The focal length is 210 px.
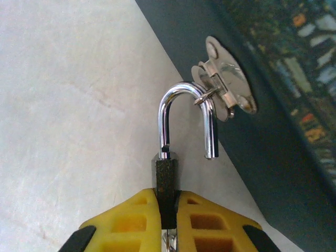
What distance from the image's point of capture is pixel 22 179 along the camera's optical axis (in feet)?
0.371

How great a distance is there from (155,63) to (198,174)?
0.067 metres

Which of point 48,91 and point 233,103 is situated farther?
point 48,91

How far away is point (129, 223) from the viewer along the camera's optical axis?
71 mm

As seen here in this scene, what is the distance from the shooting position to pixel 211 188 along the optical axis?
11.4cm

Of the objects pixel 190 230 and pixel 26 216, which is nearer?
pixel 190 230

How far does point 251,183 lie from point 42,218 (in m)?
0.112

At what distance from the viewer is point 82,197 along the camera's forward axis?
0.113 m

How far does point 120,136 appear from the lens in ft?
0.376

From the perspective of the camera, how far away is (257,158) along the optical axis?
0.246 feet

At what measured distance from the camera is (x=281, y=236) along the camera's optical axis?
0.369ft

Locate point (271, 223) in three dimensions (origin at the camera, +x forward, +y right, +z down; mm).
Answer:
(107, 55, 51)

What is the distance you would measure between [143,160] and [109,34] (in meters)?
0.074

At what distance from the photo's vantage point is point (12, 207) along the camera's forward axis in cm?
11.2

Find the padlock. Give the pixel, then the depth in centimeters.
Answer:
(166, 178), 8.3 centimeters

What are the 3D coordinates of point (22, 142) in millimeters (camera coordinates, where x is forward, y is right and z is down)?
(114, -80, 9)

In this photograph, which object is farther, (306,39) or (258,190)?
(258,190)

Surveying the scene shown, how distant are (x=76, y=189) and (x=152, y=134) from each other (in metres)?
0.051
